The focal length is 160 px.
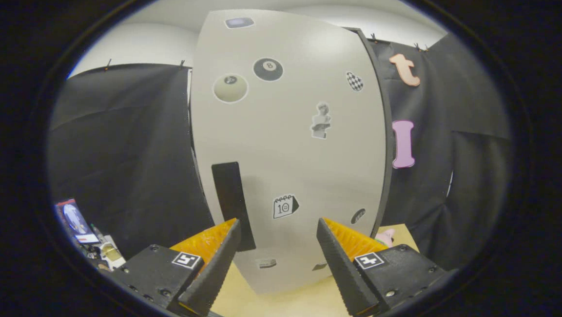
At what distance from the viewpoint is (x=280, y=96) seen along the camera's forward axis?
200mm

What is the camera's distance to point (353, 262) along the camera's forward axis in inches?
2.79

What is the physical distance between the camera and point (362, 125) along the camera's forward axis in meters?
0.271

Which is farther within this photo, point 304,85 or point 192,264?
point 304,85

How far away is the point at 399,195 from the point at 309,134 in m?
0.924

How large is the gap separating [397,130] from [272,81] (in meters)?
0.841

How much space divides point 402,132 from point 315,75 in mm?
789

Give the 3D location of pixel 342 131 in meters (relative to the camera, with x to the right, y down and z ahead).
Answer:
(0.107, -0.054, 0.252)

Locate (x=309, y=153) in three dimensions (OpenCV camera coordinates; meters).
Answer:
(0.042, -0.008, 0.232)

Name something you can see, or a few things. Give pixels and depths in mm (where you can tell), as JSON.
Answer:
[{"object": "shoe cabinet door", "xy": [291, 143], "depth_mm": 218}, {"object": "pale wooden counter", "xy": [296, 306]}, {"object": "dark vertical handle", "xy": [233, 204]}]

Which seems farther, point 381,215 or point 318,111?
point 381,215

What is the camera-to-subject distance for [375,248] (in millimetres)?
80

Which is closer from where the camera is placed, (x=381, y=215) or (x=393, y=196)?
(x=381, y=215)

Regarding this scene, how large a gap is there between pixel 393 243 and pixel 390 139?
2.299 ft

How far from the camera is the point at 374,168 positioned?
0.309 metres

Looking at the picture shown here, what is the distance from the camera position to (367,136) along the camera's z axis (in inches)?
11.06

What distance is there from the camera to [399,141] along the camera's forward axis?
696mm

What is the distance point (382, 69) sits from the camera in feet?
2.100
